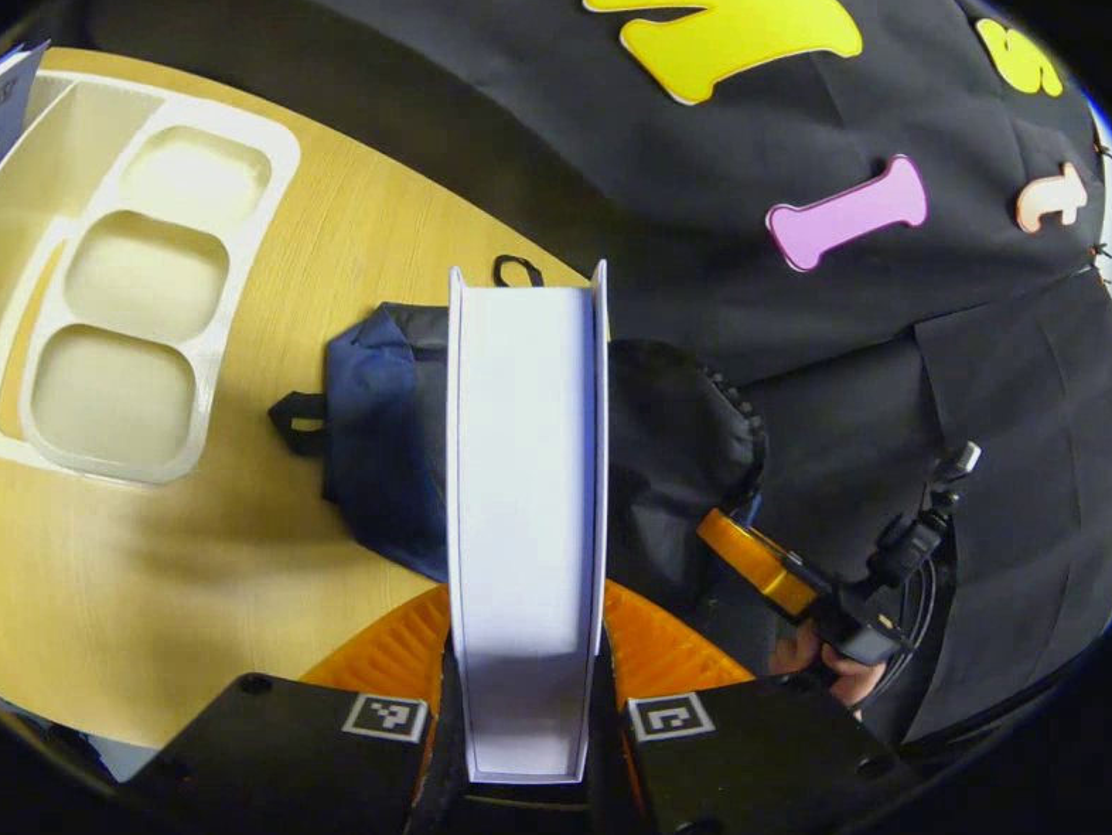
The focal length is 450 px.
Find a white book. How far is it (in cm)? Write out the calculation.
Position in the image: (528, 331)
Edges: (449, 521), (605, 523)
Size in the image = √((605 − 449)² + (523 − 521)²) = 156 px
Real size ≈ 4.0 cm
Distance = focal length × real size ÷ size in the image = 450 × 4.0 ÷ 156 = 11.5 cm
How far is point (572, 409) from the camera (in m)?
0.114
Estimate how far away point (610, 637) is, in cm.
10.4
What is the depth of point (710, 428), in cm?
29.8
